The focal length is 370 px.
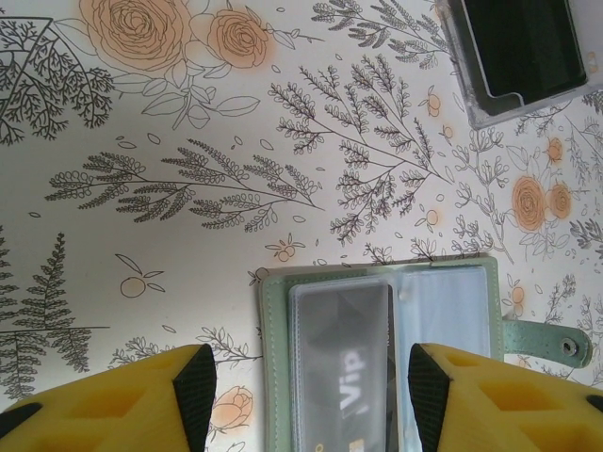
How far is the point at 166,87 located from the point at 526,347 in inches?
9.87

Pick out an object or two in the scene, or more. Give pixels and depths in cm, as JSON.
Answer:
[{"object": "Vip card", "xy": [350, 350], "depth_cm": 16.9}, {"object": "bench", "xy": [188, 141], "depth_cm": 15.1}, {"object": "card holder", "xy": [442, 312], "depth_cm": 20.1}]

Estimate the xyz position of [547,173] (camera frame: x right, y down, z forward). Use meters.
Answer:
(0.182, -0.040, 0.272)

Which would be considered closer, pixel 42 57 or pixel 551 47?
pixel 42 57

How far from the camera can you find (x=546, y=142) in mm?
273

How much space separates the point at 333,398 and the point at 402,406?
44 millimetres

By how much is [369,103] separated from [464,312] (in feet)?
0.42

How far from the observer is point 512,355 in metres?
0.24

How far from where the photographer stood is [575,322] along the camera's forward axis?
0.28m

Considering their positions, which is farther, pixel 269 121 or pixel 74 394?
pixel 269 121

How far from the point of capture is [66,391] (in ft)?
0.22

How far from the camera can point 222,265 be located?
15.5 centimetres

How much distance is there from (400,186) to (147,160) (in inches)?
5.10

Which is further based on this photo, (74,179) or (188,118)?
(188,118)

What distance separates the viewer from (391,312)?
18.3 centimetres

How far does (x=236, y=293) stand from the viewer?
0.514 feet

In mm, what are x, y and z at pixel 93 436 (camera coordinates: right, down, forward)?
(-33, 33, 57)

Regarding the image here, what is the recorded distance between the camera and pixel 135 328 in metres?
0.14
